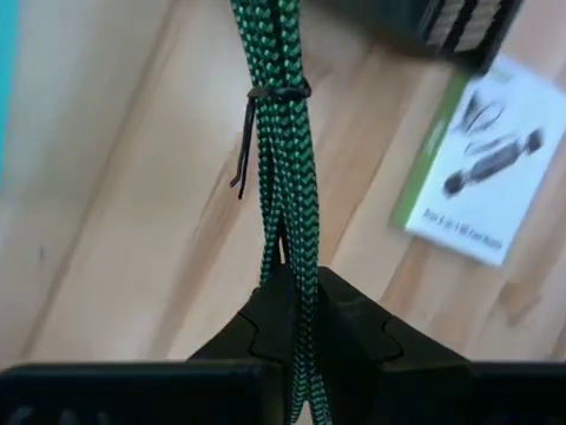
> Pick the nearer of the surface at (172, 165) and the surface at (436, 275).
The surface at (172, 165)
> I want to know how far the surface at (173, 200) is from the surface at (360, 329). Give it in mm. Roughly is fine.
~152 mm
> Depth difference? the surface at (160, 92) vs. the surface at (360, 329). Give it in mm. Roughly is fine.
~120 mm
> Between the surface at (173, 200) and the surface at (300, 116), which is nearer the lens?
The surface at (300, 116)
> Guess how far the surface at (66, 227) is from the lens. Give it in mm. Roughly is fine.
~187 mm
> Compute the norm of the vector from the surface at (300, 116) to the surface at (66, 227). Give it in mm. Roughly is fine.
~155 mm
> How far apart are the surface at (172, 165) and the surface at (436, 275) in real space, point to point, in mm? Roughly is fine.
~183 mm
